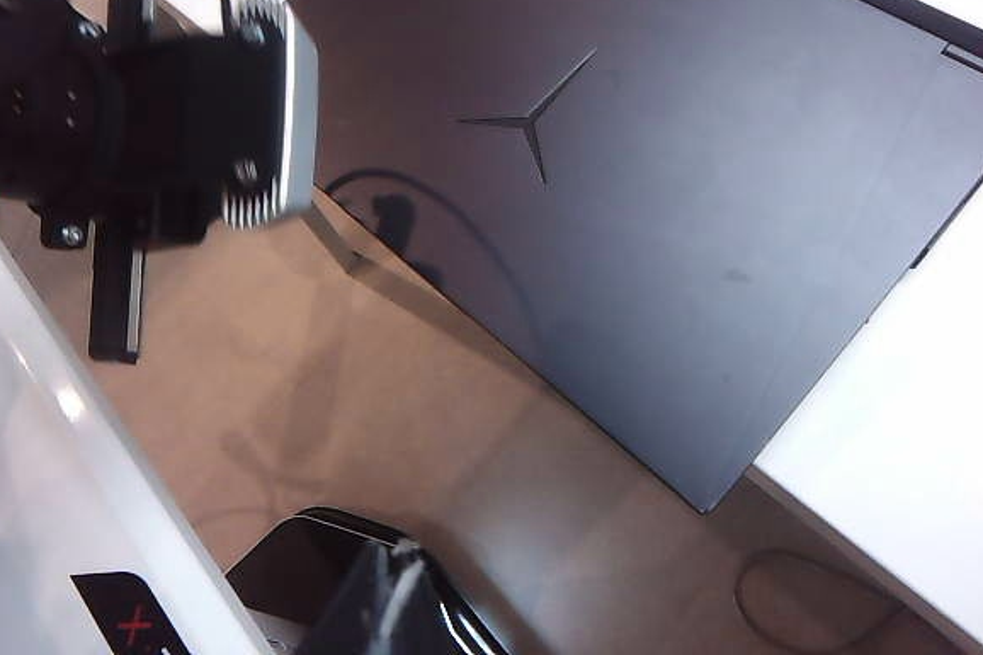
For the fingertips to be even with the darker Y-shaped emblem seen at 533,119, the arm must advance 31 cm.
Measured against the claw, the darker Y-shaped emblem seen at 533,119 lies right.
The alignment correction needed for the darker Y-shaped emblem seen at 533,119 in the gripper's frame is 4 cm right and 7 cm down.
